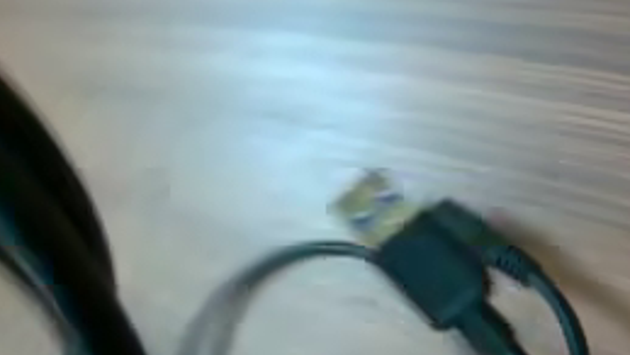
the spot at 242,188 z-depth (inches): 14.6
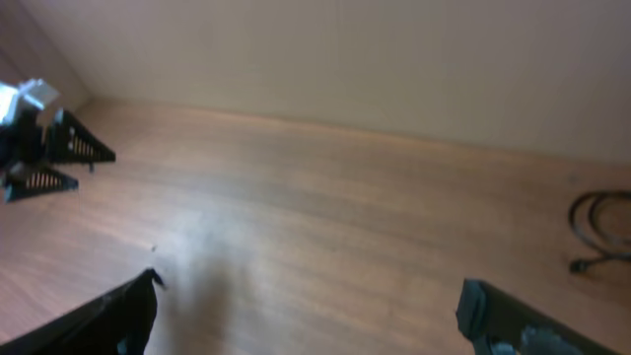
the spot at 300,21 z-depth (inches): 21.8
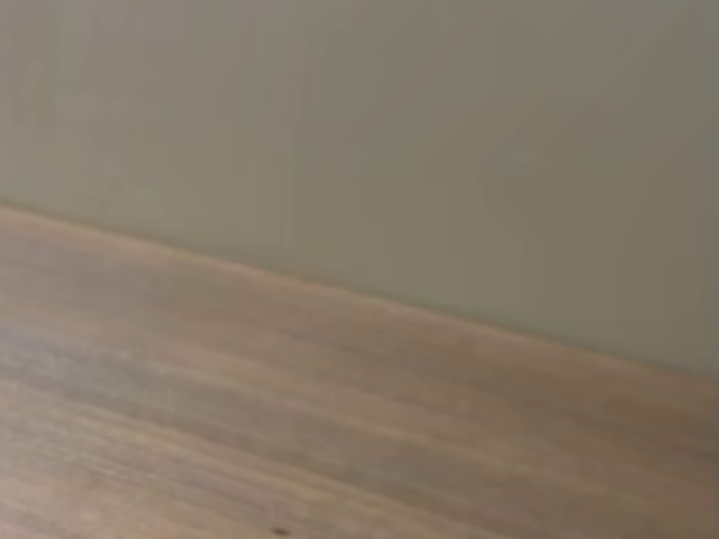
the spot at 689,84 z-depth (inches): 22.0
